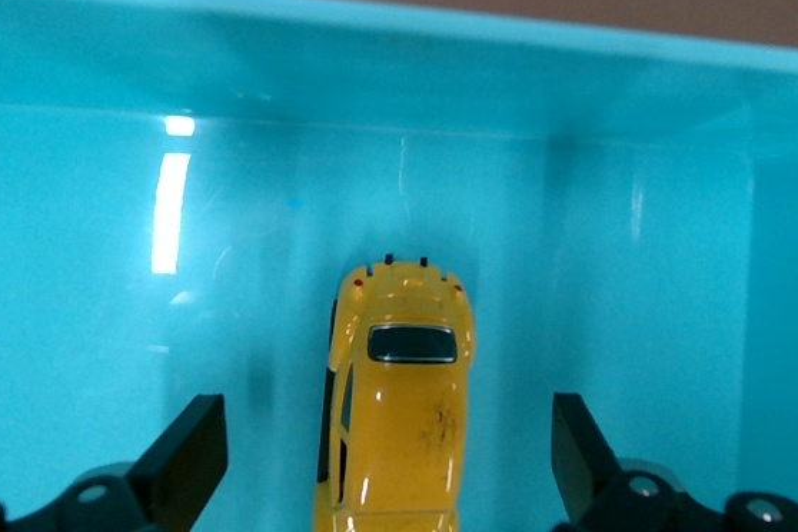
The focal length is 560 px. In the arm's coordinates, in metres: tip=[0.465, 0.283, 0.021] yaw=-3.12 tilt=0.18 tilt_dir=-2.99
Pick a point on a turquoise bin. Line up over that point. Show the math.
Turquoise bin: at (647, 203)
Going straight down, the gripper lands at: (390, 404)
Error right in the picture: about 0.101 m
Error up in the picture: about 0.054 m
Picture right, in the arm's axes = (cos(yaw), sin(yaw)) = (cos(-3.12), sin(-3.12)) = (-1.000, -0.022)
Picture up, in the arm's axes = (-sin(yaw), cos(yaw)) = (0.022, -1.000)
Move = error right * picture right + error up * picture up = 0.101 * (-1.000, -0.022) + 0.054 * (0.022, -1.000) = (-0.100, -0.056) m
Target = tip + move = (0.465, 0.283) + (-0.100, -0.056) = (0.365, 0.227) m
Distance to move = sqrt((-0.100)^2 + (-0.056)^2) = 0.115 m
Lined up to begin with (within 0.02 m)? 0.115 >= 0.02, so no
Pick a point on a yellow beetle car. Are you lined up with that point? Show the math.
Yellow beetle car: at (402, 323)
Going straight down, the gripper lands at: (390, 404)
Error right in the picture: about 0.005 m
Error up in the picture: about 0.025 m
Picture right, in the arm's axes = (cos(yaw), sin(yaw)) = (cos(-3.12), sin(-3.12)) = (-1.000, -0.022)
Picture up, in the arm's axes = (-sin(yaw), cos(yaw)) = (0.022, -1.000)
Move = error right * picture right + error up * picture up = 0.005 * (-1.000, -0.022) + 0.025 * (0.022, -1.000) = (-0.004, -0.025) m
Target = tip + move = (0.465, 0.283) + (-0.004, -0.025) = (0.461, 0.258) m
Distance to move = sqrt((-0.004)^2 + (-0.025)^2) = 0.025 m
Lined up (within 0.02 m)? 0.025 >= 0.02, so no
